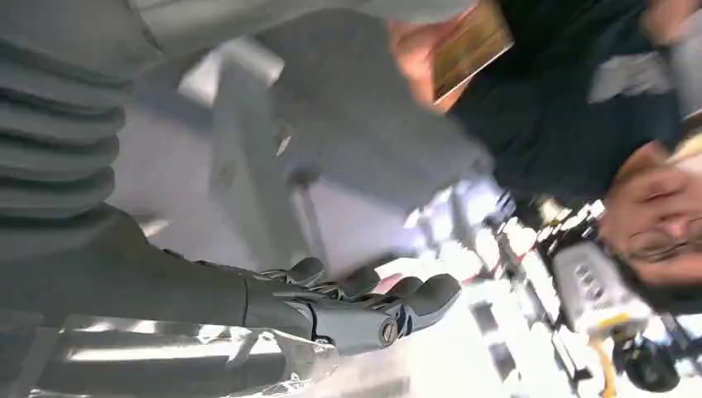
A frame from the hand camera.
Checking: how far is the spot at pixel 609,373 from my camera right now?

1517 millimetres, roughly.

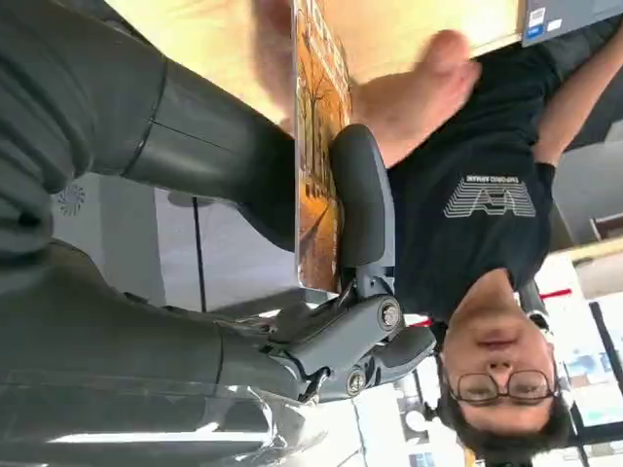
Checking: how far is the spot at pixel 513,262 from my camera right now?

665 millimetres, roughly.

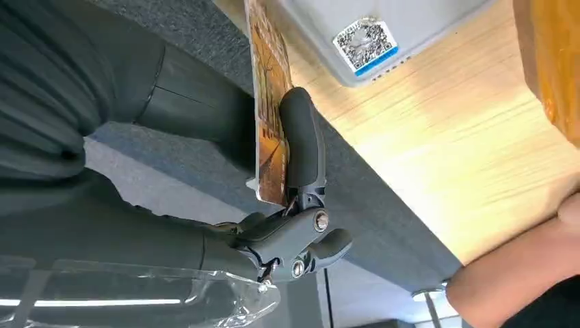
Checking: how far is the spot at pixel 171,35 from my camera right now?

921 millimetres, roughly.

